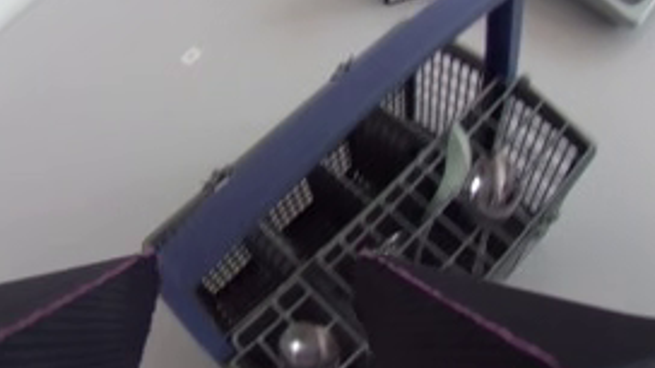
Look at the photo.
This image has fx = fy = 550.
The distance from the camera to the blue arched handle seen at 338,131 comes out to 191 mm.
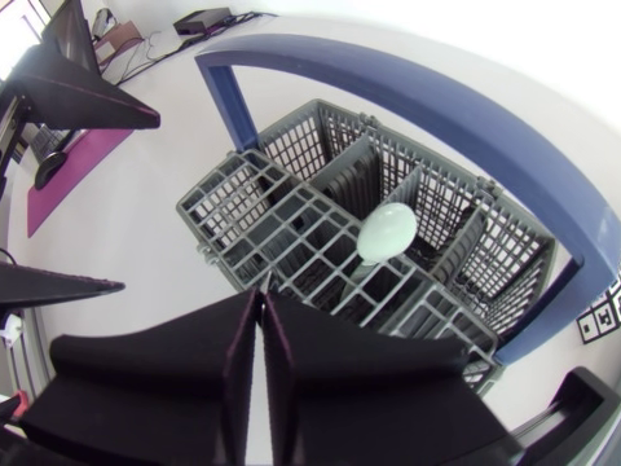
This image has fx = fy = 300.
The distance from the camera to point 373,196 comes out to 242 mm.
